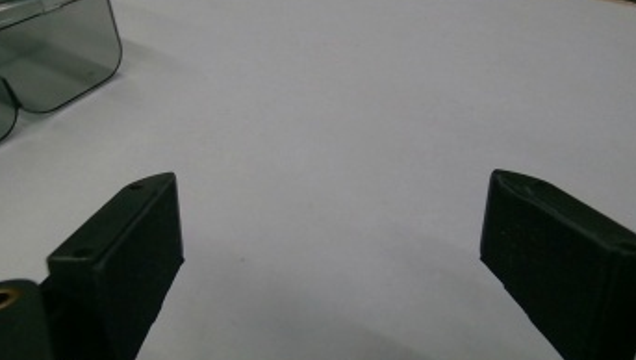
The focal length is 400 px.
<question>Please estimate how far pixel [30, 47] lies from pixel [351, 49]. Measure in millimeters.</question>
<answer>170mm.</answer>
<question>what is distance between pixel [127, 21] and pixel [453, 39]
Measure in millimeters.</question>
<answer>217mm.</answer>
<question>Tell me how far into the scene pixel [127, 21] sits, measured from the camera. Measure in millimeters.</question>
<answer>259mm.</answer>
